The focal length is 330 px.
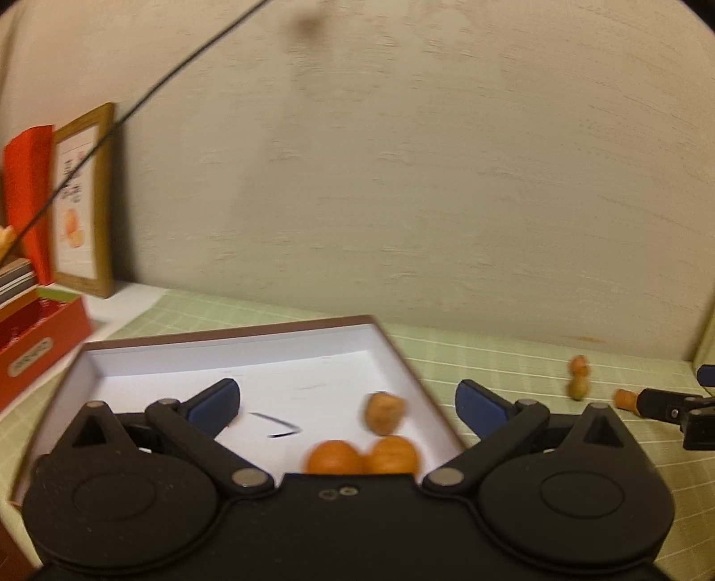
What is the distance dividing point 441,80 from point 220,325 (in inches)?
16.24

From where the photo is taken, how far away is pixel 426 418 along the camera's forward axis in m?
0.248

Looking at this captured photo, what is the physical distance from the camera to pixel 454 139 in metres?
0.346

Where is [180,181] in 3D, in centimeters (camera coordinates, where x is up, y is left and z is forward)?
(19.1, 26.8, 45.2)

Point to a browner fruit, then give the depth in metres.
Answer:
(384, 413), 0.249 metres

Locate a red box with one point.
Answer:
(40, 339)

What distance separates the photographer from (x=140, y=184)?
18.55 inches

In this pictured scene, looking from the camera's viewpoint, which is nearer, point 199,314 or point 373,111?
point 373,111

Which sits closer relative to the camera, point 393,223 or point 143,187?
point 393,223

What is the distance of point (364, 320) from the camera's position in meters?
0.359

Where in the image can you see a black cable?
[148, 96]

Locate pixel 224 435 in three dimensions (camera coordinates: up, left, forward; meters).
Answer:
(-0.110, 0.106, 0.249)

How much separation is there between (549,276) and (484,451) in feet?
1.283

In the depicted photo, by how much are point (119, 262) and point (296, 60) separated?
1.649 feet

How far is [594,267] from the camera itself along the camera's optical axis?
1.166 ft

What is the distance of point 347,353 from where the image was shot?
368 millimetres

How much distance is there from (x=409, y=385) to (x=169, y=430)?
0.746 feet

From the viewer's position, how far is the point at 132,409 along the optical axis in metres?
0.261

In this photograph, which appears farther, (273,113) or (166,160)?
(166,160)

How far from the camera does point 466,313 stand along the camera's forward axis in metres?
0.430
